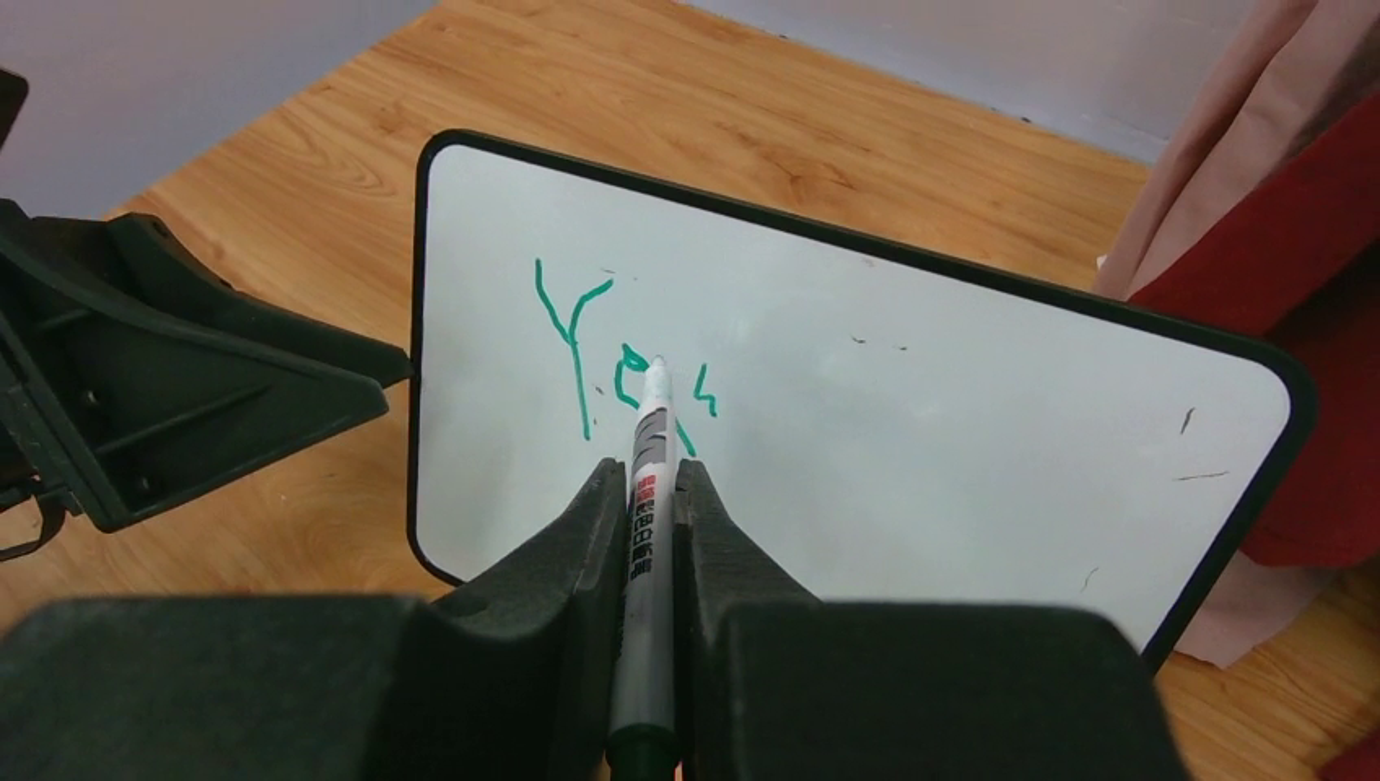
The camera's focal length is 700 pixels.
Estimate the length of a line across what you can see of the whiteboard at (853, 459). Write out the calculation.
True span ≈ 29.4 cm
Edges: (414, 345), (1227, 556)
Apparent span = sqrt((1227 - 414)^2 + (556 - 345)^2) = 840 px
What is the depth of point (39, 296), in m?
0.198
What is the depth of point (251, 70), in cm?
60.0
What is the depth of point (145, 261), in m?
0.263
